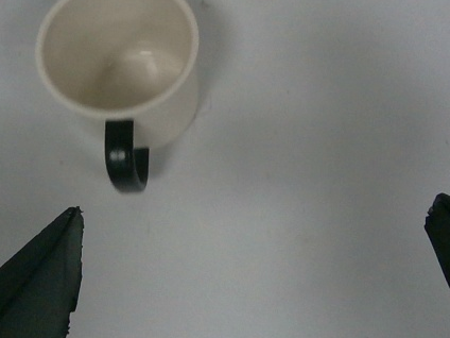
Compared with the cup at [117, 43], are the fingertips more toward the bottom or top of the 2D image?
Bottom.

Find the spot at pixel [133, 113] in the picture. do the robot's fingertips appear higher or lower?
Lower.

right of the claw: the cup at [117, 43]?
Nope.

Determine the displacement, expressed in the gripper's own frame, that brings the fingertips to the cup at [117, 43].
Left by 3.0 inches; down by 1.8 inches; forward by 9.2 inches.

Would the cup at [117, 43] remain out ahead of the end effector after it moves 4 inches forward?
Yep.

